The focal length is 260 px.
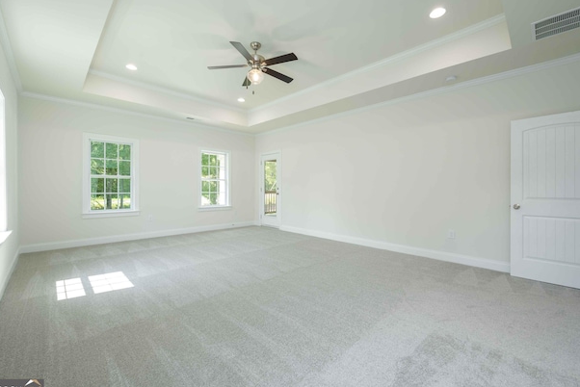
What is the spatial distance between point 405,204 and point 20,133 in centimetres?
651

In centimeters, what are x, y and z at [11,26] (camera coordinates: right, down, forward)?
(-279, -167, 260)

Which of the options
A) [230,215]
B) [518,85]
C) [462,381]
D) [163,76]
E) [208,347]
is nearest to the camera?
[462,381]

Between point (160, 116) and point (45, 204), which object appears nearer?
point (45, 204)

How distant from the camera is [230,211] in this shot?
7025 mm

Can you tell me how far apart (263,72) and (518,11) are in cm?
274

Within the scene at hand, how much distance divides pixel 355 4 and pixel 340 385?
130 inches

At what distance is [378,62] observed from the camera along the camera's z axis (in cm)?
387

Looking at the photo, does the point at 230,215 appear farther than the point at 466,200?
Yes

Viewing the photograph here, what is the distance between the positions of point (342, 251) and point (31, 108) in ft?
19.1

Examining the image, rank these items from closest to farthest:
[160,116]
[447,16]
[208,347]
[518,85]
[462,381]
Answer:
[462,381]
[208,347]
[447,16]
[518,85]
[160,116]

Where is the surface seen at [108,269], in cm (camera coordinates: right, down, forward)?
(-248, 103, 353)

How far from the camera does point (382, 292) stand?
2807 millimetres

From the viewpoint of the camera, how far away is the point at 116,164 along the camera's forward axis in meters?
5.27

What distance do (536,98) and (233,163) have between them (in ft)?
19.7

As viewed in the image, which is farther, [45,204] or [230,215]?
[230,215]

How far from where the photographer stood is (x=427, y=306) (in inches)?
97.1

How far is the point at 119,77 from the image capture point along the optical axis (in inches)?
175

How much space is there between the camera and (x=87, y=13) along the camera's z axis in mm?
2455

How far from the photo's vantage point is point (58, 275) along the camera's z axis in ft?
10.7

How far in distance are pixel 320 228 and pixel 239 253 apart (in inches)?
83.9

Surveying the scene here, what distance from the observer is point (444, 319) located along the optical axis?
7.33 feet

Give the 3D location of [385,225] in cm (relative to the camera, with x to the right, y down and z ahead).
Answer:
(175, 59, 470)
